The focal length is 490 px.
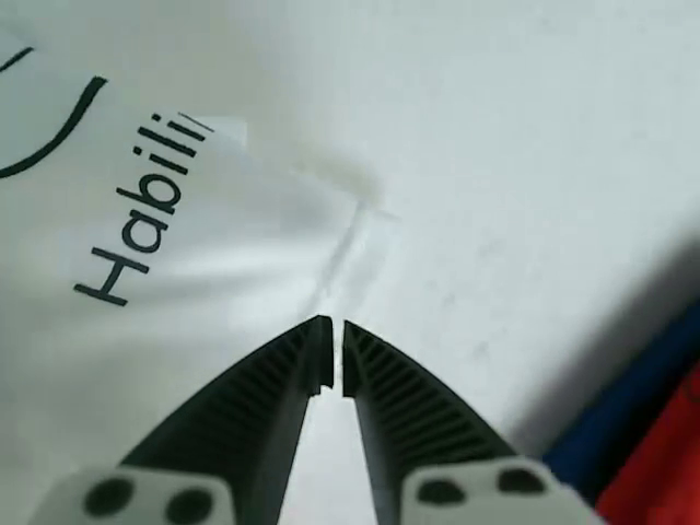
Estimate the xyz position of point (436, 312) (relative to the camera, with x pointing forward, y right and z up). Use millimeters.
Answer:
(191, 29, -19)

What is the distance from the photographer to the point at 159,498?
7.0 cm

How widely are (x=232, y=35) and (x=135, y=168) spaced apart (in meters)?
0.058

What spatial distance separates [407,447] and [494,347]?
11.6 cm

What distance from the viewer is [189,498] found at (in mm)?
72

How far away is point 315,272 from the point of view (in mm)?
186

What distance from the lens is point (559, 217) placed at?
0.188 metres

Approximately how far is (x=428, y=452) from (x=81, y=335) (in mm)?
152

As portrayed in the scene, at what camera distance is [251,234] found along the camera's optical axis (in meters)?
0.182

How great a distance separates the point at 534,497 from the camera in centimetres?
7.2

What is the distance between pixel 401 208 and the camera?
0.184m

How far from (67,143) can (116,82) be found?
0.028 m

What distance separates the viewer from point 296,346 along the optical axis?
120mm

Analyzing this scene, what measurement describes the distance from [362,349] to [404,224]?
0.075 metres

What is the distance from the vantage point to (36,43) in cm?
16.7

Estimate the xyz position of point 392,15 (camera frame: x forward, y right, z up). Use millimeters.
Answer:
(173, 11, 86)

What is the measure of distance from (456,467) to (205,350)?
13.2cm

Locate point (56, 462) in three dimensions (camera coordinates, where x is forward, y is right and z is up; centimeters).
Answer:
(19.2, -11.8, -7.7)
